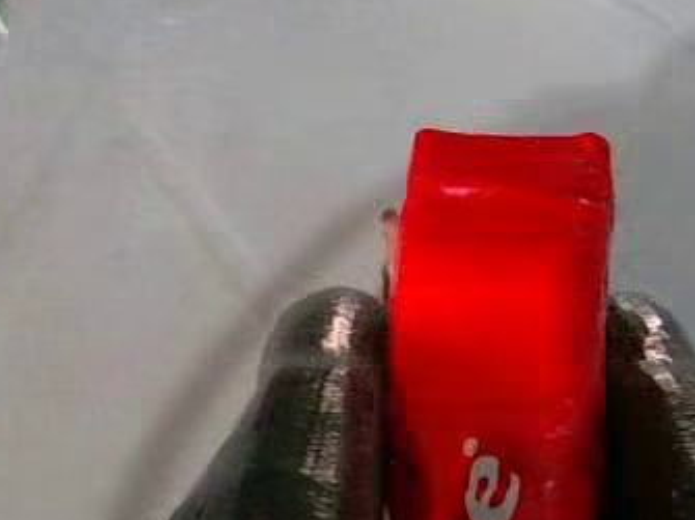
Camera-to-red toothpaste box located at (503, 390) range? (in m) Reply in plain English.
The range from the camera to the red toothpaste box located at (503, 390) is 0.076 m.
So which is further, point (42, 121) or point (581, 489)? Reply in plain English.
Between point (581, 489) and point (42, 121), the one that lies farther from the camera is point (42, 121).
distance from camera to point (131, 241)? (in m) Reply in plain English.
The estimated depth of point (131, 241) from the camera is 0.146 m.
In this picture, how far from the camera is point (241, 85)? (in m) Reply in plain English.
The camera sees point (241, 85) at a depth of 0.174 m.
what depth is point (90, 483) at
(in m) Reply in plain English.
Point (90, 483) has a depth from the camera of 0.115 m.
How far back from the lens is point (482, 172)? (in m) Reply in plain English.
The z-distance from the camera to point (482, 172) is 0.089 m.
